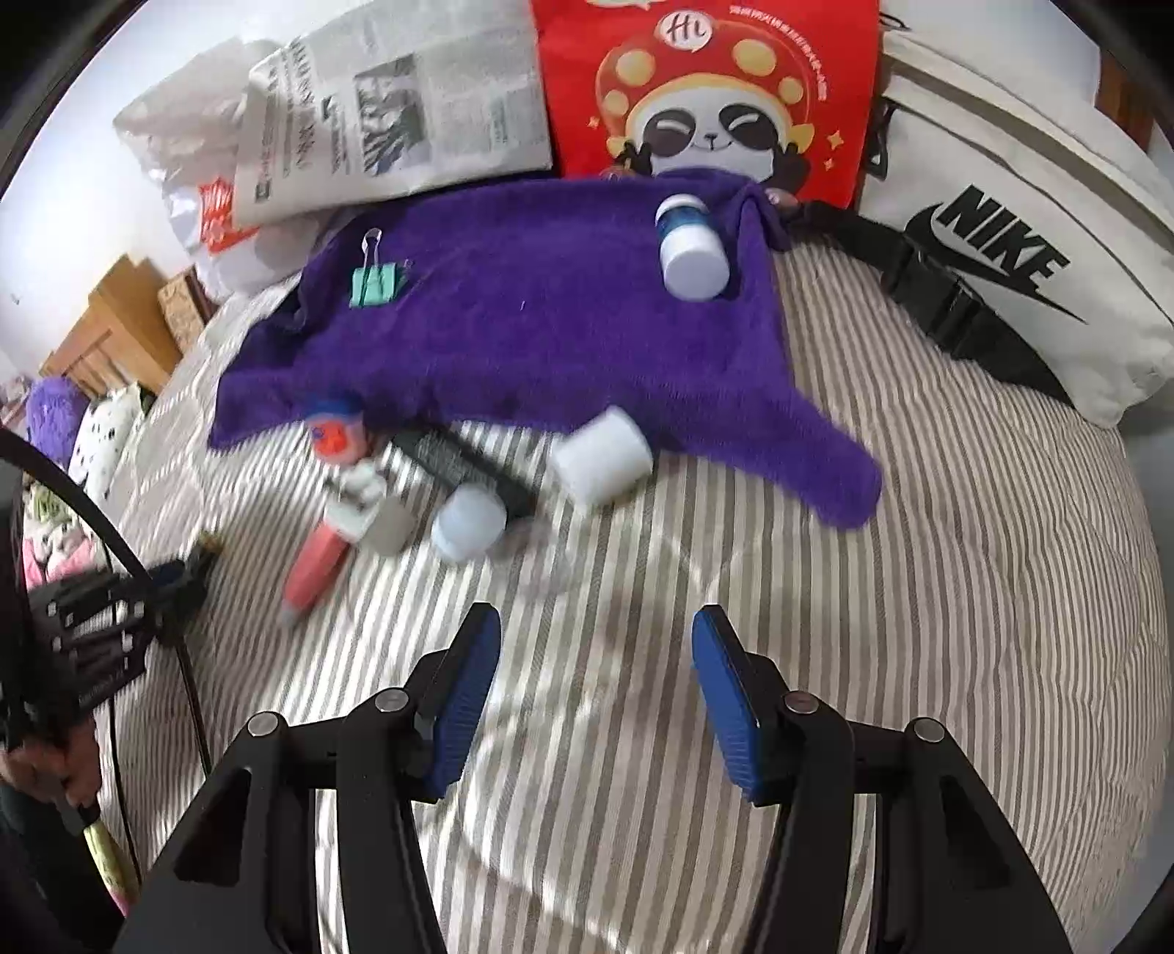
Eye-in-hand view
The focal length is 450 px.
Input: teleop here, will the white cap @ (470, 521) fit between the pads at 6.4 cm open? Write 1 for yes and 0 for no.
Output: 1
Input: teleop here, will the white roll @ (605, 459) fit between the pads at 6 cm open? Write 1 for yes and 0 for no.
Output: 1
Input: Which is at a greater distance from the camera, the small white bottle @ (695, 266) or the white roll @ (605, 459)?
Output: small white bottle
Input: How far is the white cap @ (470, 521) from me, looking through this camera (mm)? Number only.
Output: 157
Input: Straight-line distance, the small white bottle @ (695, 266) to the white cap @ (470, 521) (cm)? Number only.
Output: 17.1
